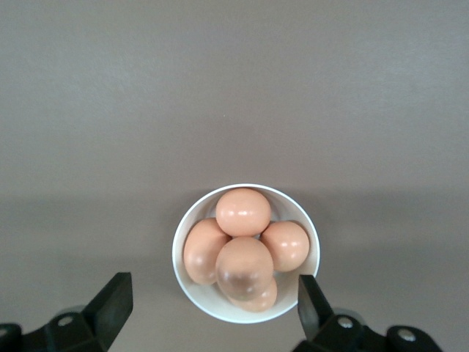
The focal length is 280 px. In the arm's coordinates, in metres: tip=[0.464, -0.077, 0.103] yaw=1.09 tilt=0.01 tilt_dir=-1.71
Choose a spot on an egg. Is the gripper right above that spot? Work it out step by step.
Egg: at (286, 238)
Going straight down, the gripper lands at: (221, 252)
Gap right in the picture ≈ 0.050 m
Gap up in the picture ≈ 0.004 m
Picture right, in the arm's axes = (cos(yaw), sin(yaw)) = (cos(1.09), sin(1.09)) = (0.462, 0.887)
Picture up, in the arm's axes = (-sin(yaw), cos(yaw)) = (-0.887, 0.462)
Move = gap right × picture right + gap up × picture up = 0.050 × (0.462, 0.887) + 0.004 × (-0.887, 0.462) = (0.020, 0.046) m
Goal = tip + move = (0.464, -0.077) + (0.020, 0.046) = (0.484, -0.031) m
Distance to move = √(0.020² + 0.046²) = 0.050 m
Lined up (within 0.02 m)? 0.050 ≥ 0.02, so no
